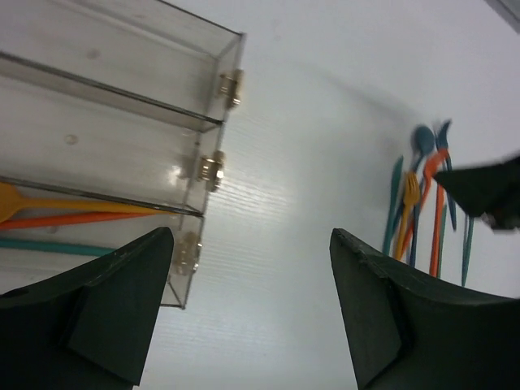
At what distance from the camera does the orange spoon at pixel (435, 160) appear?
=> It's roughly 46.8 cm from the lens.
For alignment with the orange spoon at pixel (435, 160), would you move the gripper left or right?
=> I'd say right.
